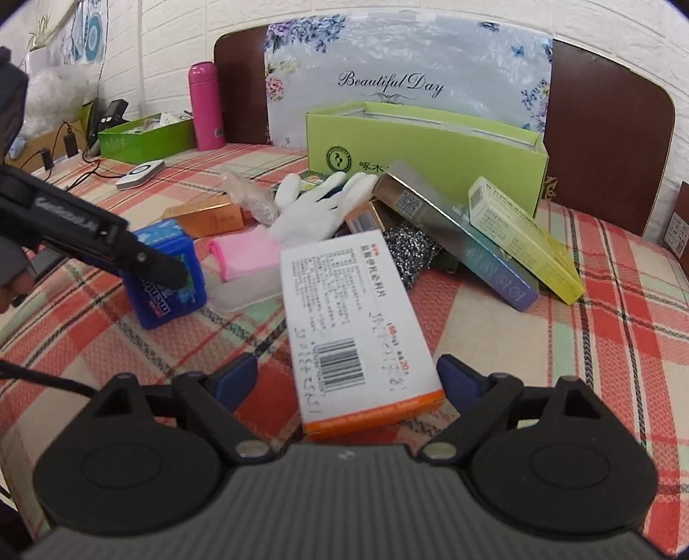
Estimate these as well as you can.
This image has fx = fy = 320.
Estimate the extra distance from the camera to pixel (482,237) compared with pixel (124,272).
A) 82 mm B) 54 mm C) 23 mm D) 35 mm

B

Estimate the extra distance from the camera to pixel (277,111) compared with pixel (581,400).
A) 1908 mm B) 953 mm C) 476 mm D) 3819 mm

C

Estimate the extra distance from the camera to pixel (145,290) compared with pixel (337,411).
A) 56 mm B) 20 mm C) 28 mm D) 39 mm

A

How far is pixel (263,411) from where the picture was taken?
A) 80 mm B) 152 mm

B

